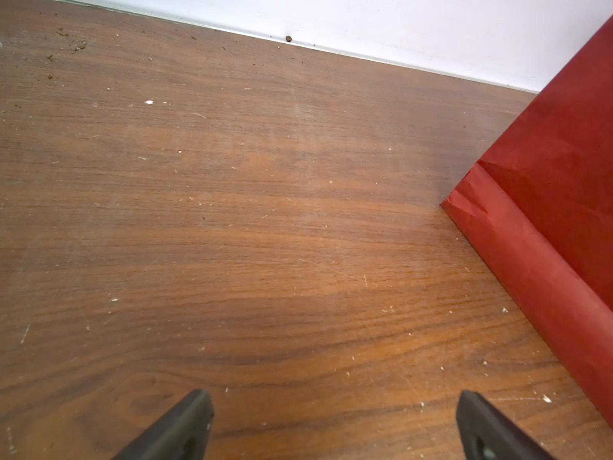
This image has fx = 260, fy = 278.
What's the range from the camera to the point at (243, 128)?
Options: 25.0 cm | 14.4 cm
25.0 cm
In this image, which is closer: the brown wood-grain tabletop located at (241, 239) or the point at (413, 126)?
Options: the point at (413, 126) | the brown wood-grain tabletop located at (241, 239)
the brown wood-grain tabletop located at (241, 239)
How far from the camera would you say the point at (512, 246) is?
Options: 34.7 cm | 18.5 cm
18.5 cm
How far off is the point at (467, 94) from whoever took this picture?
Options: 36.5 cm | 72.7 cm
36.5 cm
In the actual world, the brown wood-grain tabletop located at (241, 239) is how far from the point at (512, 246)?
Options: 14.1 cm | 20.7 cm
20.7 cm
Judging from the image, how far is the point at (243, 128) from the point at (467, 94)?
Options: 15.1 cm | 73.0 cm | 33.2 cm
33.2 cm
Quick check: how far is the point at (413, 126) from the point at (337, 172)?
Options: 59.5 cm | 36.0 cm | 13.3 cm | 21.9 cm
13.3 cm
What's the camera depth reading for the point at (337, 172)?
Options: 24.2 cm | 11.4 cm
24.2 cm
